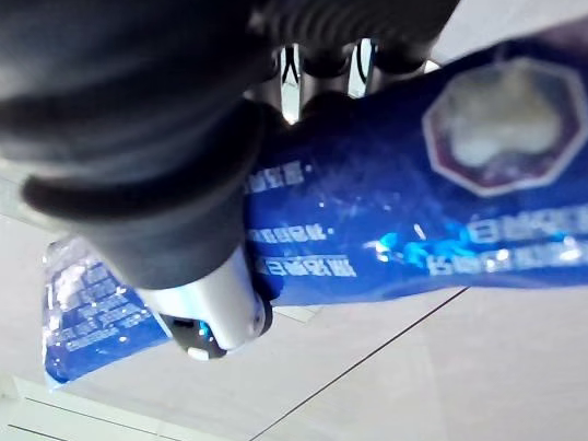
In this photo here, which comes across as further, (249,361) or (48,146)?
(249,361)

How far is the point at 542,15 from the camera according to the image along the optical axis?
35.4cm

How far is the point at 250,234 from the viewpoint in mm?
89

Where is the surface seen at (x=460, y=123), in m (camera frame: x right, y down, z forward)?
(0.032, -0.019, 0.066)

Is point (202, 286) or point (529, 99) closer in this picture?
point (529, 99)

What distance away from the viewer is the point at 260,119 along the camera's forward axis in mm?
76

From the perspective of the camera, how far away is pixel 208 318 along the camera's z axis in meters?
0.091

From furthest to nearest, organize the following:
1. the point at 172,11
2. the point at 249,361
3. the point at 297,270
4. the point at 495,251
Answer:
the point at 249,361 > the point at 297,270 > the point at 495,251 > the point at 172,11

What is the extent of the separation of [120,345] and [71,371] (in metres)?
0.032

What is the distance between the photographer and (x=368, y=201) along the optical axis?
7.4 centimetres

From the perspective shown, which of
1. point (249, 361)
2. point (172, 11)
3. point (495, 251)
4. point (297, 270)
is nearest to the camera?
point (172, 11)

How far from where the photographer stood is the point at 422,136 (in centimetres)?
6.9

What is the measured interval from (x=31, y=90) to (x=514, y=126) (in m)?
0.077

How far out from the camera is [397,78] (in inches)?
4.19

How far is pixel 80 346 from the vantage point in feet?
0.397

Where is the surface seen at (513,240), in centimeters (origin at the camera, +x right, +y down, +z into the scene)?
(4.0, 0.4, 6.4)

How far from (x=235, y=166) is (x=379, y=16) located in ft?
0.140

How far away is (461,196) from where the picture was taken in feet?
0.220

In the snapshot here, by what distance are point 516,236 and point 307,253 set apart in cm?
4.3

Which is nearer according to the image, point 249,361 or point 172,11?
point 172,11

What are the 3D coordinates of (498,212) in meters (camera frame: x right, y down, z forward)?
(0.038, -0.001, 0.065)

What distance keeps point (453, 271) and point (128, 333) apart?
0.105 meters

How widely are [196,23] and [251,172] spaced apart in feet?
0.136
